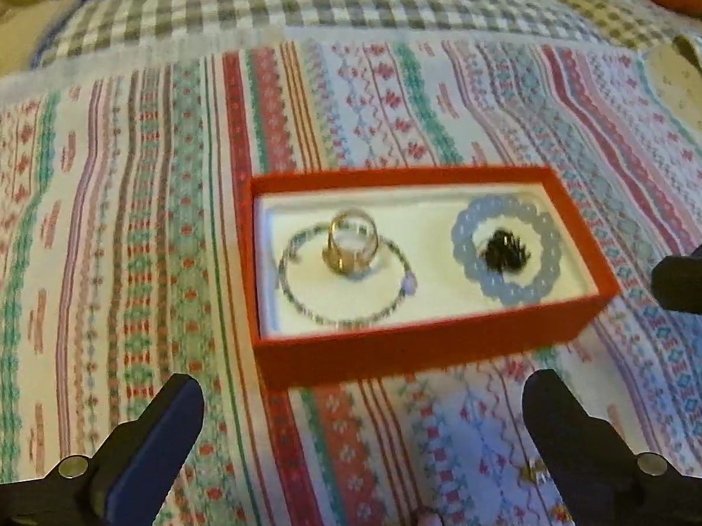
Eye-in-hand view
How far off is the cloth at (111, 173) from whoever took this picture?
=> Around 10.5 in.
How far off is the red box from whoever took this picture?
=> Around 6.9 in.
Tell me if the red box is wider than 7 in. Yes or no?
=> No
